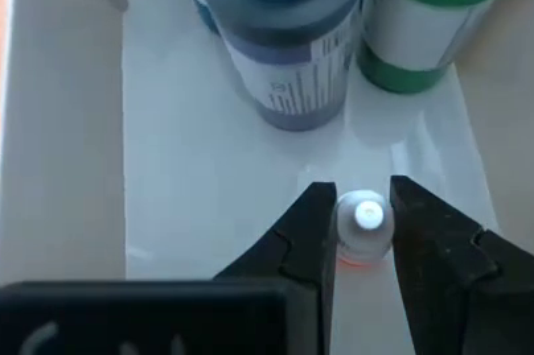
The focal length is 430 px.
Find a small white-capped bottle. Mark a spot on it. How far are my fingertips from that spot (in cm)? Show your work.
Where the fingertips would meet: at (362, 192), depth ≈ 10.9 cm
Small white-capped bottle: at (364, 209), depth ≈ 9.6 cm
Ahead = object depth - fingertip depth = 9.6 - 10.9 = -1.3 cm
Right of the fingertips ≈ -0.1 cm
Down from the fingertips ≈ 0.1 cm
Distance = √(ahead² + right² + down²) = √((-1.3)² + (-0.1)² + 0.1²) = 1.3 cm
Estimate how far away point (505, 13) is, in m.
0.125
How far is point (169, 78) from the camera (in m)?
0.160
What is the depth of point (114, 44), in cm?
15.8
